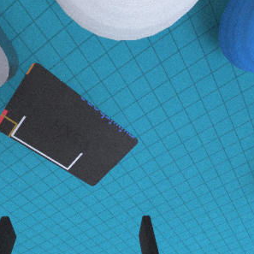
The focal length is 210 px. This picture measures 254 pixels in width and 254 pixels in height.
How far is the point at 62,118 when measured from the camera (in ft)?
0.459

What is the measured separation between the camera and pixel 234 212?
0.203m

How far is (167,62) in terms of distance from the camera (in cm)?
13.7

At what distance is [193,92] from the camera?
0.484ft

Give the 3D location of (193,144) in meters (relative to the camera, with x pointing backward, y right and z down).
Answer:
(-0.165, 0.048, 0.014)

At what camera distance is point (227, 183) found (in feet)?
0.611

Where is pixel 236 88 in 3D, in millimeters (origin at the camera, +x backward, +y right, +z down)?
(-151, 69, -23)

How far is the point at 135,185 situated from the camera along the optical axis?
17.4cm

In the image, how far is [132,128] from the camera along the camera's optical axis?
15.2cm

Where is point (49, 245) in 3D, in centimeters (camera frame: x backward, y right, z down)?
(-19.2, -7.7, 11.7)

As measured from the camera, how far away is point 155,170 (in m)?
0.170

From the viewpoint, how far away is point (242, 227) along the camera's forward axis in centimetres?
21.4
